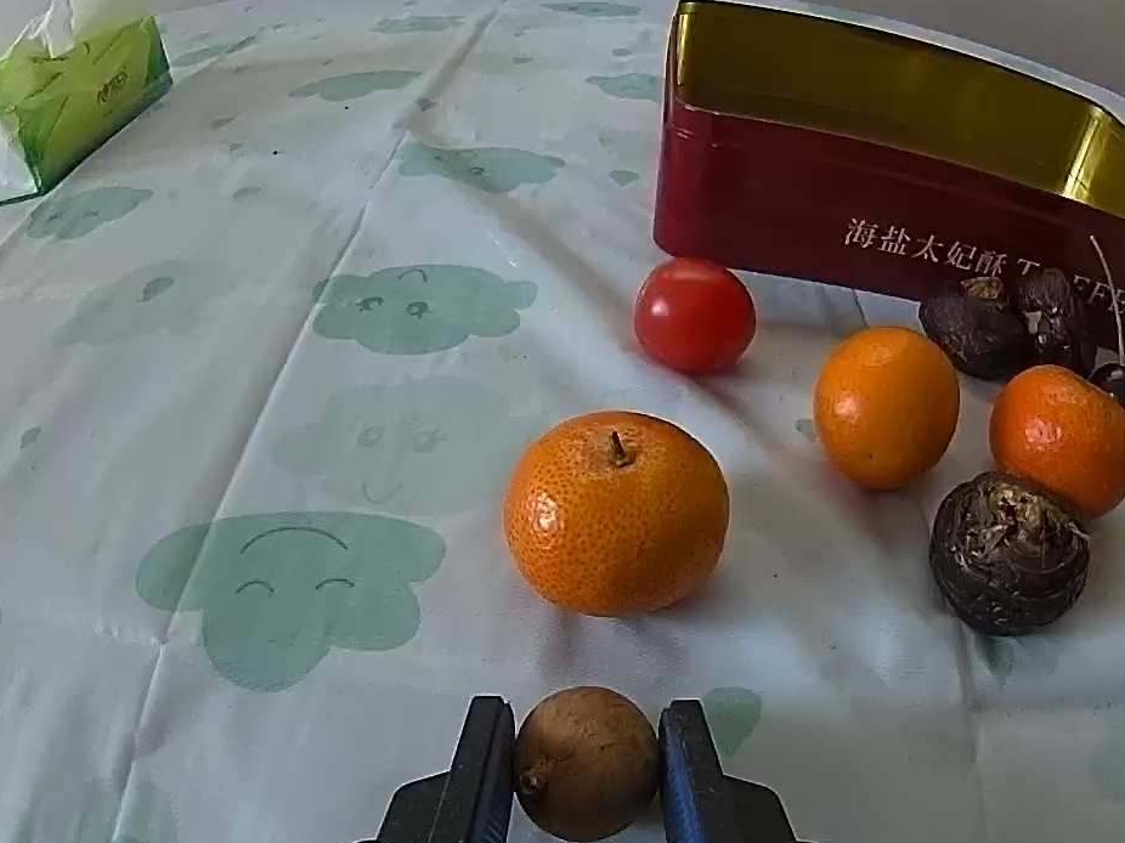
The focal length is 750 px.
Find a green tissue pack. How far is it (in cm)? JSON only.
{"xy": [45, 96], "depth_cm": 25.2}
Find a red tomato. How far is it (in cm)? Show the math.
Location: (693, 313)
Edge pixels: (636, 298), (754, 337)
Apparent size = sqrt((754 - 636)^2 + (337 - 298)^2) = 124 px
Actual size: about 3.1 cm
Depth = focal length * actual size / apparent size = 750 * 3.1 / 124 = 18.8 cm
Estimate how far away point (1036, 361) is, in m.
0.194
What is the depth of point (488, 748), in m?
0.103
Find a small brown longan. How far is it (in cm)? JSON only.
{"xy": [584, 764], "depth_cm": 10.9}
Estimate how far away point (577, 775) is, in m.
0.108
